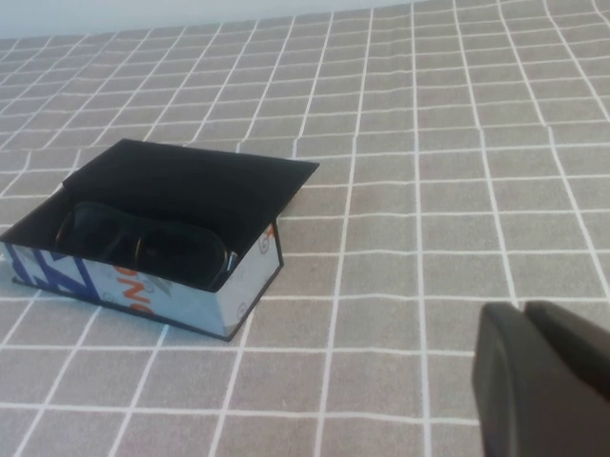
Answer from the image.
The spot at 356,280 appears at a camera distance of 37.0cm.
The spot at 588,384 is at a depth of 8.7cm.
The range from the camera to the spot at 164,217 is 36.7cm.
